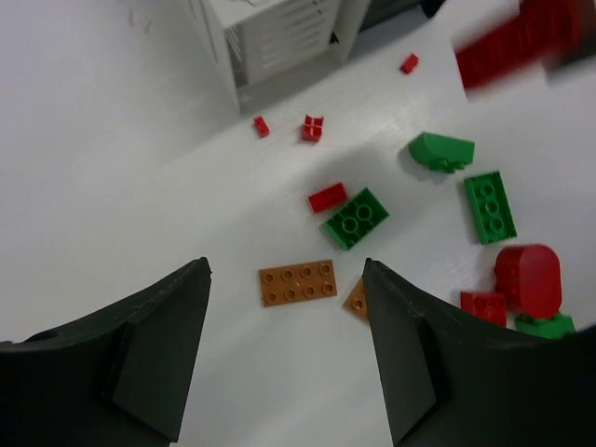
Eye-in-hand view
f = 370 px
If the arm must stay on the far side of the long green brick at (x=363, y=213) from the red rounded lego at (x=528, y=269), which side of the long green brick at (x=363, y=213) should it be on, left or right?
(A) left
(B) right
(A) left
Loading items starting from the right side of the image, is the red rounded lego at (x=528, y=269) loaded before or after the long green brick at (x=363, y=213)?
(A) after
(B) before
(B) before
